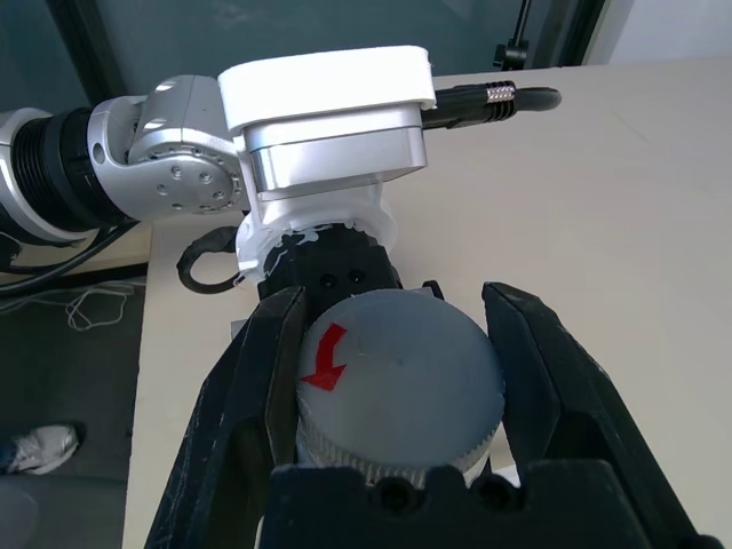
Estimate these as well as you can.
How far into the scene is the red arrow, counting from the camera? No need to be exact.
Answer:
0.10 metres
Point to a grey cap.
Answer:
(400, 372)
